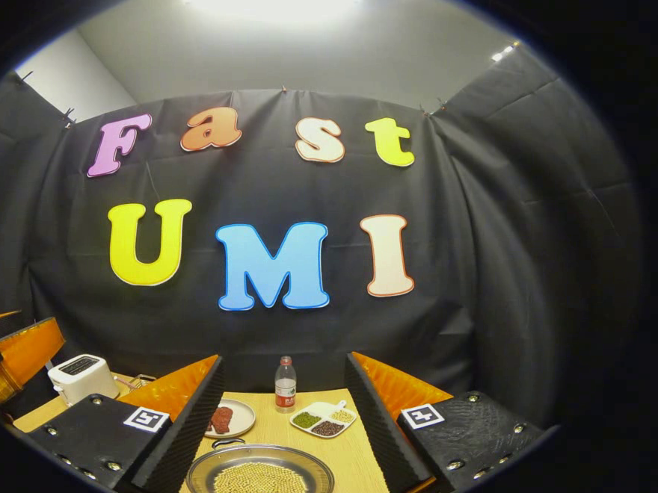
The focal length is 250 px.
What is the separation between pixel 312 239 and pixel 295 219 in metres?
0.093

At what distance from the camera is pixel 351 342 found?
2.397ft

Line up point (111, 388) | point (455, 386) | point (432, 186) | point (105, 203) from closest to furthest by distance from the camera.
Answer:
point (111, 388) < point (105, 203) < point (455, 386) < point (432, 186)

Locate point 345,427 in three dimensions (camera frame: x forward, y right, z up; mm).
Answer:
(462, 78, -533)

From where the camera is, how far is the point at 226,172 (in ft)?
2.400

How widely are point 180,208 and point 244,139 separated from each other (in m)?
0.374

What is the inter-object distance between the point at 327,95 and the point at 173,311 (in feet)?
3.953

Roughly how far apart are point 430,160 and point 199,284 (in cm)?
107.2

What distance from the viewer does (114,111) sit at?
1.912ft

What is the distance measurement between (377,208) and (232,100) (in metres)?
0.782

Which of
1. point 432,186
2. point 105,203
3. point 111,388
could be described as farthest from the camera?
point 432,186

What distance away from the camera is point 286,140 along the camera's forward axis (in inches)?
32.07

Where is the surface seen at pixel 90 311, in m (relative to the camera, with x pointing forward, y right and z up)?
(0.470, -0.776, -0.238)

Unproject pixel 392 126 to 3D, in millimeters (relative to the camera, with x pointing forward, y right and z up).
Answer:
(968, 325, 627)

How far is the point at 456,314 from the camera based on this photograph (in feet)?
2.459

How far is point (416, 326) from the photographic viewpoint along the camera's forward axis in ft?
2.480

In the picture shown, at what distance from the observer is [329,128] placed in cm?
87.4

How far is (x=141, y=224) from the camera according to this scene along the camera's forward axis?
59.3 cm

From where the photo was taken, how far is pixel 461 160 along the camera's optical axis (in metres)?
0.925

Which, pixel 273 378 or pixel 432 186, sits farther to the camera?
pixel 432 186

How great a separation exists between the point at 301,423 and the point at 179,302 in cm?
55.7

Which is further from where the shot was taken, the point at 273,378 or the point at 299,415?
the point at 273,378

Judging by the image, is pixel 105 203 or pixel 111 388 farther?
pixel 105 203
